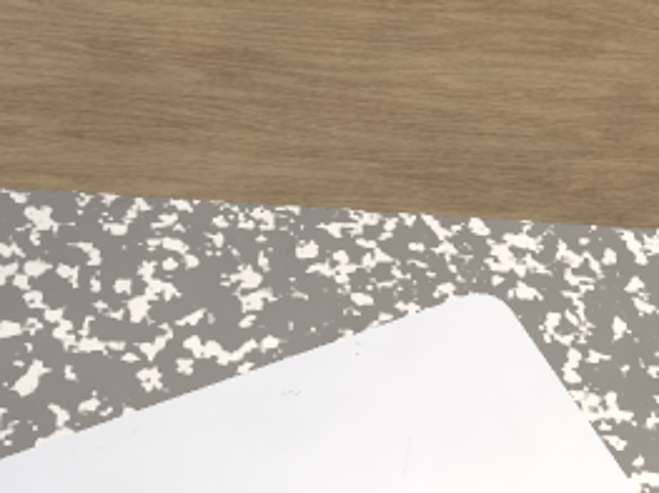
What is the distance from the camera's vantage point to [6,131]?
2.604 feet

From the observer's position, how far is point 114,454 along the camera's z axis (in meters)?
0.477

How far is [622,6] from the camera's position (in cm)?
71.6

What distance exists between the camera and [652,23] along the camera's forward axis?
0.727 metres
